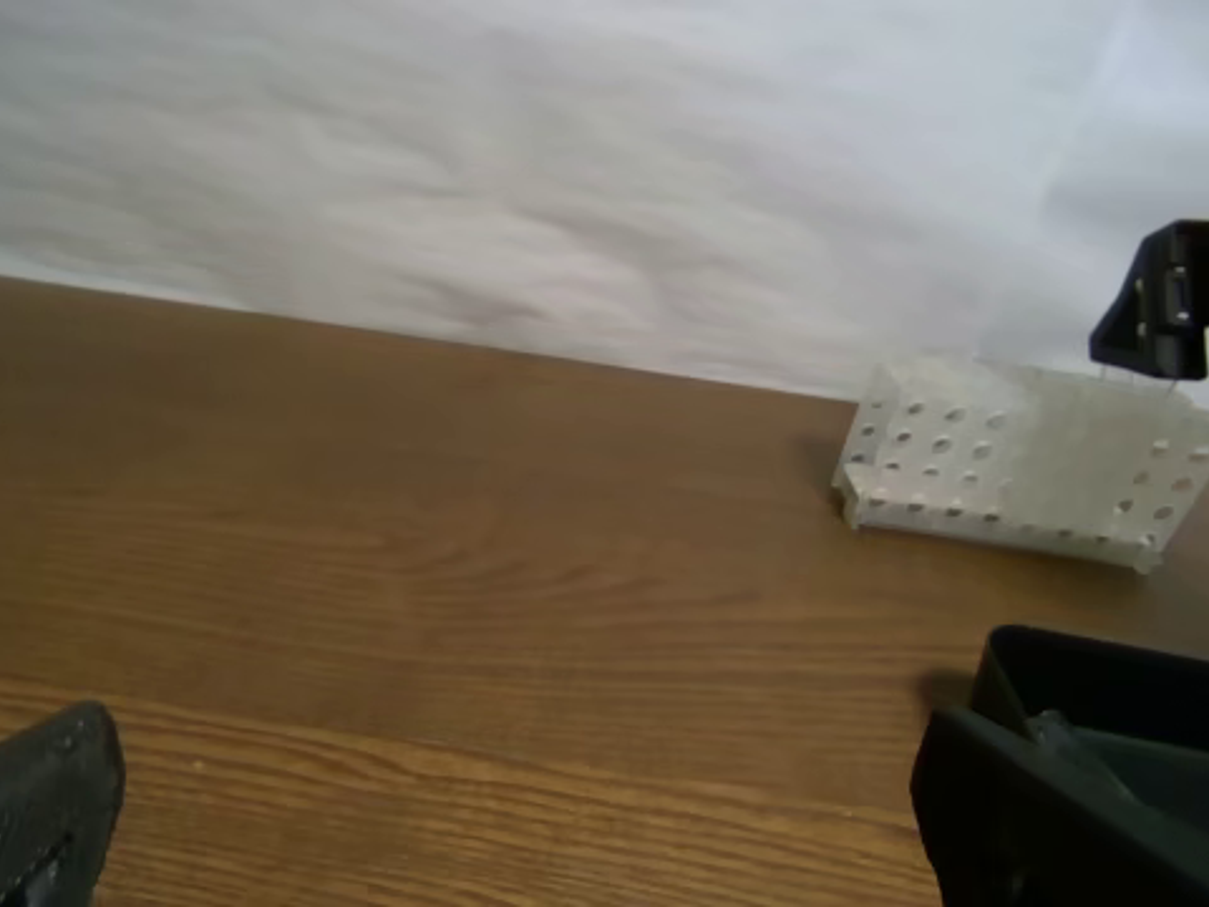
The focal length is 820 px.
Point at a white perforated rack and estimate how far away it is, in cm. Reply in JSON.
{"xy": [1001, 454], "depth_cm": 45.0}
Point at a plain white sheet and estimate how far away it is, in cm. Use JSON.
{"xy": [734, 190], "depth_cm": 56.8}
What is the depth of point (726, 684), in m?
0.35
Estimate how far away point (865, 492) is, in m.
0.47
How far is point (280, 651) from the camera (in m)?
0.34
